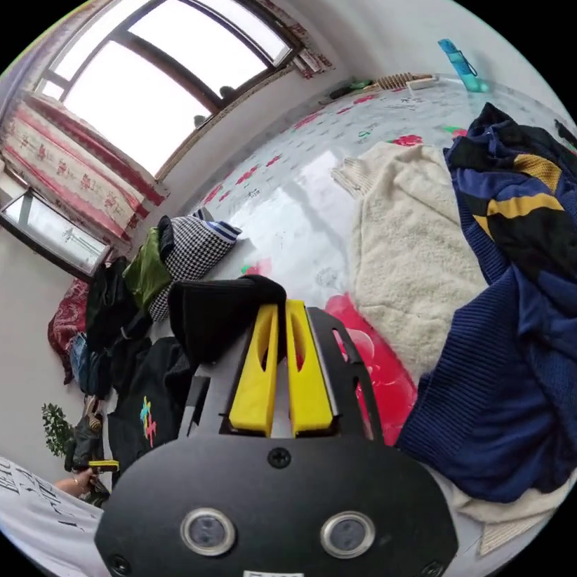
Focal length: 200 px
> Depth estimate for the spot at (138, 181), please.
About 128.8 centimetres.
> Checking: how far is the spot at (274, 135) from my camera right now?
About 129.4 centimetres.
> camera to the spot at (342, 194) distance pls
About 42.6 centimetres.
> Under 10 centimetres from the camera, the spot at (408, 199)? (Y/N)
N.
